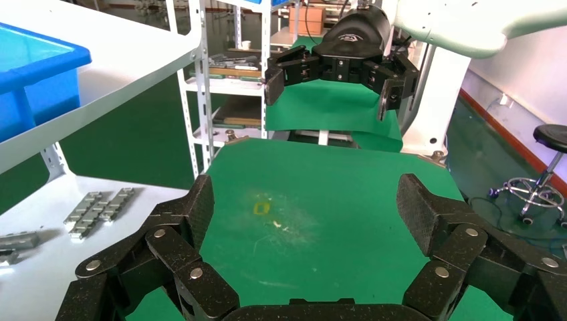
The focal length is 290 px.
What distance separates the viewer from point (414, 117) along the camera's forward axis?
201.8 centimetres

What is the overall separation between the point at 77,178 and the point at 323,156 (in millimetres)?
721

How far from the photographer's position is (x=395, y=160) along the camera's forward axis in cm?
79.2

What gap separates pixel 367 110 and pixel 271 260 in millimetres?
1106

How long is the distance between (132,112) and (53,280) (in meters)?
2.760

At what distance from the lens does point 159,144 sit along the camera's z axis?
2.486 metres

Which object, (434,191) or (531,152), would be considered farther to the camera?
(531,152)

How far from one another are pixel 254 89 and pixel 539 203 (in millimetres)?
2160

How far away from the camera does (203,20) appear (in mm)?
577

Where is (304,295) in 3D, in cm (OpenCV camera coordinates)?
(3.1, 20.1, 44.2)

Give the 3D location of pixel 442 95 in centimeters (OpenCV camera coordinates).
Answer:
(106.3, -46.1, 193.6)

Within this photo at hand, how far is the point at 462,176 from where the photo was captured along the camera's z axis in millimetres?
2517

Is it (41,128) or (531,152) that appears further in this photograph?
(531,152)

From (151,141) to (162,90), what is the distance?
1.276m

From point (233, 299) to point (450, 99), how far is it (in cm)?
222.7

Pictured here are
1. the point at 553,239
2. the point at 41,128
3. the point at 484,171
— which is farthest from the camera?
the point at 484,171

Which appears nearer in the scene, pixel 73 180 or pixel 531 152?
pixel 73 180

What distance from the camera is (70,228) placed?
67.3 cm

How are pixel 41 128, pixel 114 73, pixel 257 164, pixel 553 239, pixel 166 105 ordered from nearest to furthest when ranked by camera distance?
pixel 41 128
pixel 114 73
pixel 257 164
pixel 553 239
pixel 166 105

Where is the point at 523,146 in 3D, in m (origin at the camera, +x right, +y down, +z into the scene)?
(2.411, -0.182, 2.906)

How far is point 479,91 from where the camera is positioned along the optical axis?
12.541 feet

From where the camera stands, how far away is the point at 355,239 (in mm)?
545

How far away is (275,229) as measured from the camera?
553 mm
